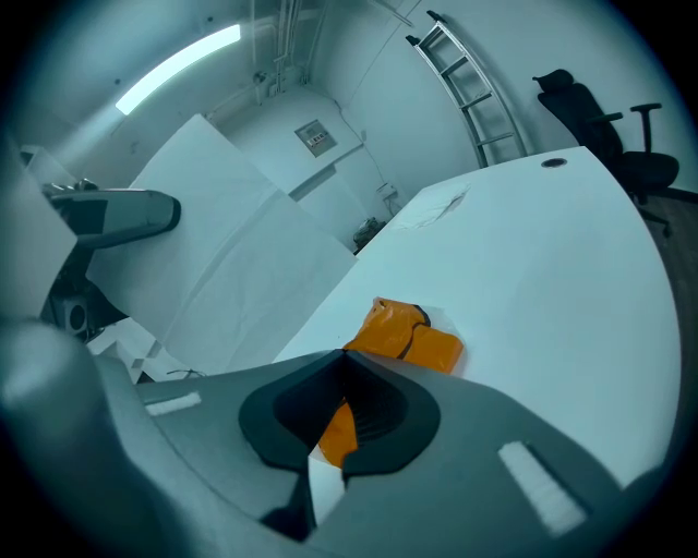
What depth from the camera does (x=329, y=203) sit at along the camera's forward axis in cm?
218.1

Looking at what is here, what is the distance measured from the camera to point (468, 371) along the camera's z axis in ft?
0.337

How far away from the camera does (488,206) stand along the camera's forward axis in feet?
0.761

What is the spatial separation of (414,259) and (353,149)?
2528 millimetres

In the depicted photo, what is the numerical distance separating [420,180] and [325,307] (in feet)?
7.457

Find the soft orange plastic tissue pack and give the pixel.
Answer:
(420,340)

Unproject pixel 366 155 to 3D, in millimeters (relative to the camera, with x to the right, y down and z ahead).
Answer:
(250, -1751, 2166)

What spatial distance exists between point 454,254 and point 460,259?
0.018 metres

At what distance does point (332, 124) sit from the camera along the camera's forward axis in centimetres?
188.8

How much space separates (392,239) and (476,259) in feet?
0.792

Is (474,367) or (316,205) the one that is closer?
(474,367)

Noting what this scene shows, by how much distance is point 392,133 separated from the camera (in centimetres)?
165.7

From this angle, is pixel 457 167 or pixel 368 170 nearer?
pixel 457 167

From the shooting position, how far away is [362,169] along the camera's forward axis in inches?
86.74

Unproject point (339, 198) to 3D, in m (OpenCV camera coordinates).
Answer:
(-0.152, -1.027, 2.208)

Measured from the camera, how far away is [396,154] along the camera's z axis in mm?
1876

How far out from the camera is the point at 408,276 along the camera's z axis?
0.820ft

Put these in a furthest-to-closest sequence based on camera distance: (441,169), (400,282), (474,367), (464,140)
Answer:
(441,169)
(464,140)
(400,282)
(474,367)
